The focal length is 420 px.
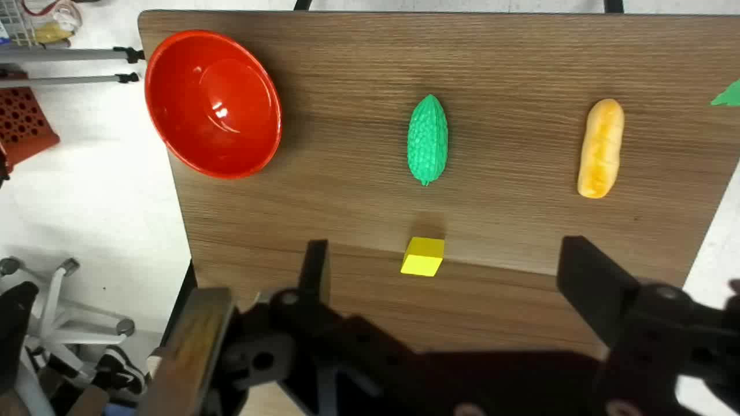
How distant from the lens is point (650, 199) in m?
0.441

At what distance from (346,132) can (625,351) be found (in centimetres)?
41.8

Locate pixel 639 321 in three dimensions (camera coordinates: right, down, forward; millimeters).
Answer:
(61, 26, 97)

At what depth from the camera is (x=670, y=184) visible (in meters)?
0.429

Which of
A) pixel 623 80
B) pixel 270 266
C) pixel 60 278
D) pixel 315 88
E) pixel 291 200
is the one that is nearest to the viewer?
pixel 623 80

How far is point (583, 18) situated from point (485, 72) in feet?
0.305

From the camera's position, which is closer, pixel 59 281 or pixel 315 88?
pixel 315 88

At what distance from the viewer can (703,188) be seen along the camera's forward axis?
424mm

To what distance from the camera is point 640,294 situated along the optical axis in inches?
4.66

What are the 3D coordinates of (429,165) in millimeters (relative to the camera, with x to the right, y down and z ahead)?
(59, -44, 426)

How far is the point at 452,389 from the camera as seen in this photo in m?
0.073

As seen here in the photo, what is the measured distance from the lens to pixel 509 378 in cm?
8.7

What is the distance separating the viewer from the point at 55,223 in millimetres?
1632

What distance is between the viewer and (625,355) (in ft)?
0.280

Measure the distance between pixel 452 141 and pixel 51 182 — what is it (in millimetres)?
1637

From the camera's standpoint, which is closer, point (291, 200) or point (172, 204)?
point (291, 200)

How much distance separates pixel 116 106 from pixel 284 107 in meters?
1.096

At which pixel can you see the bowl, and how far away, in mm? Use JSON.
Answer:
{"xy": [213, 107], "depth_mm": 501}
